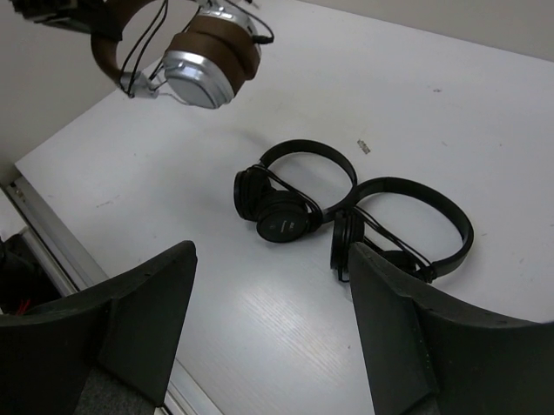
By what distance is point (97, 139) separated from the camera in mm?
656

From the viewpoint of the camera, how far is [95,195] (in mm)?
574

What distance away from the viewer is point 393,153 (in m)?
0.496

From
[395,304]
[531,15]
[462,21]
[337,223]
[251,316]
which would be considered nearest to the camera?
[395,304]

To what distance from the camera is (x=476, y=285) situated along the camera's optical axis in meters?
0.372

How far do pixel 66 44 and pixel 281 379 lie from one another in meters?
0.688

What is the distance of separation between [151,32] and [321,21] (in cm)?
37.3

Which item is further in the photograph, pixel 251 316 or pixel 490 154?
pixel 490 154

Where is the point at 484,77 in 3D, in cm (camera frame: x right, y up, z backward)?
(33.8, 21.1, -54.2)

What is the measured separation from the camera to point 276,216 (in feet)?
1.342

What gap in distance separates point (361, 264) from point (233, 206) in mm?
389

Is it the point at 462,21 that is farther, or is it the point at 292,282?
the point at 462,21

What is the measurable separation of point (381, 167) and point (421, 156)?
0.191 feet

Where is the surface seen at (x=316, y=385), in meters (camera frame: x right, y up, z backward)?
(0.041, -0.185, -0.352)

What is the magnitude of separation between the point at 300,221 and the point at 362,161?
0.152m

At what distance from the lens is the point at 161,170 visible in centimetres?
57.4

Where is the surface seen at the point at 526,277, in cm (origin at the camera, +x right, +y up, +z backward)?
(27.3, -7.7, -36.5)

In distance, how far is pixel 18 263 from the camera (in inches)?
18.23

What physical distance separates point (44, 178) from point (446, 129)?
690 millimetres

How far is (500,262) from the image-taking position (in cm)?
38.0

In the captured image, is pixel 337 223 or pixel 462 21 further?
pixel 462 21

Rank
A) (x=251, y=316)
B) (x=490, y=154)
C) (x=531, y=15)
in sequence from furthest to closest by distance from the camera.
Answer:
(x=531, y=15), (x=490, y=154), (x=251, y=316)

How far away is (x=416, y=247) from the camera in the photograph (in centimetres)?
41.0
